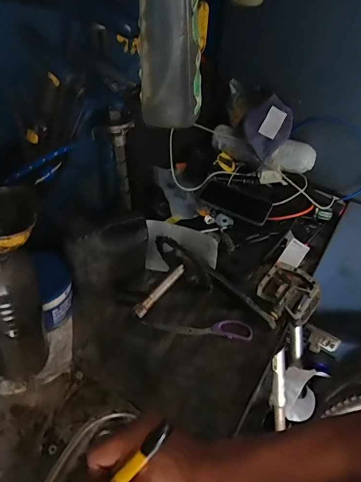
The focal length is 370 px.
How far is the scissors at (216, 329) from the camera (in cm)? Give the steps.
Edge pixels: (142, 321), (253, 332)
Actual span across the line of sight ≈ 20.0 cm
Span in pixels = √((253 - 142)² + (332 - 321)²) = 112 px
Depth = focal length · actual span / span in pixels = 370 · 20.0 / 112 = 66.1 cm
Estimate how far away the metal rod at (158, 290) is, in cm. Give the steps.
Edge pixels: (135, 315), (184, 266)
Actual span across the line of sight ≈ 12.1 cm
Span in pixels = √((184 - 135)² + (315 - 266)²) = 69 px
Depth = focal length · actual span / span in pixels = 370 · 12.1 / 69 = 64.9 cm
